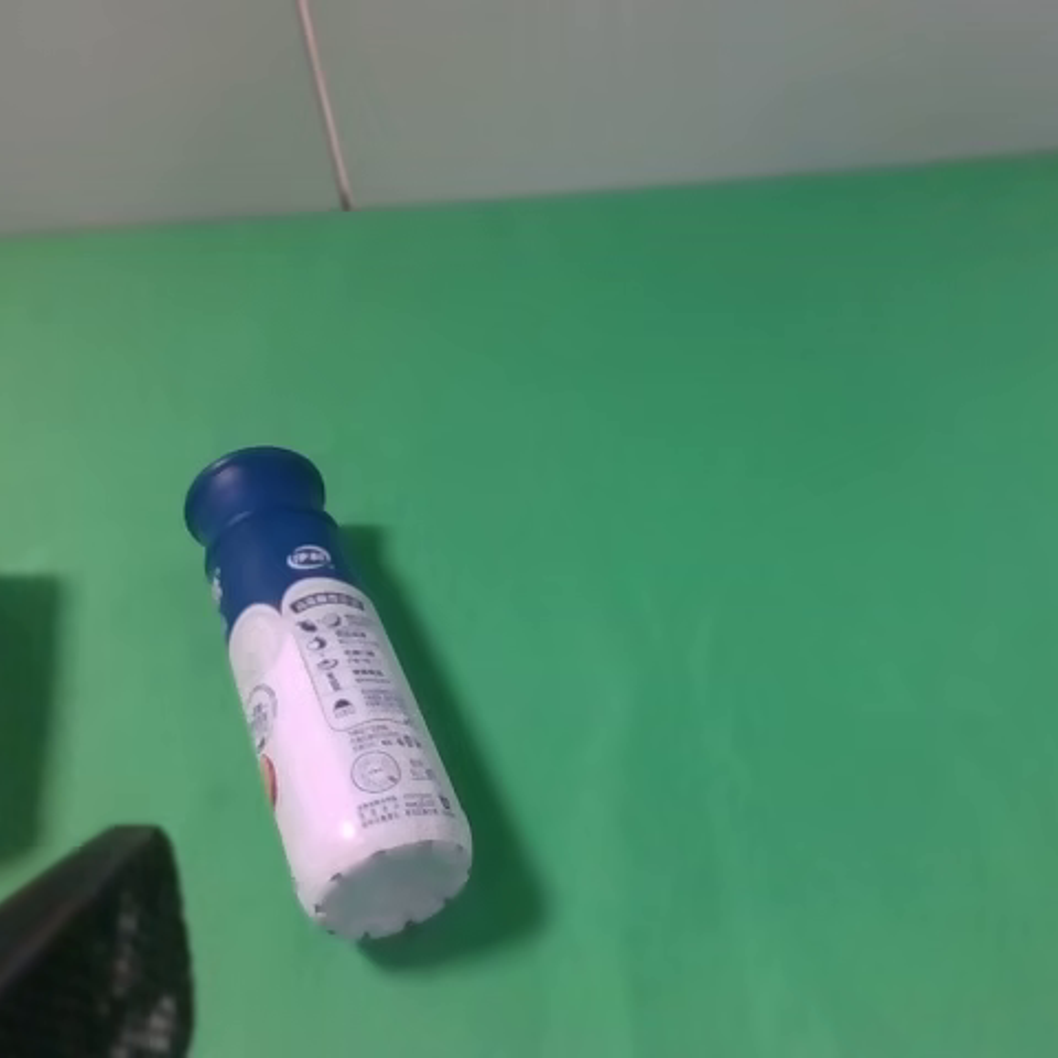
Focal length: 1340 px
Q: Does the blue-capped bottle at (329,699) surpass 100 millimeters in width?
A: no
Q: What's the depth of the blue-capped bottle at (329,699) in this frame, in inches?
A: The camera is 15.6 inches from the blue-capped bottle at (329,699).
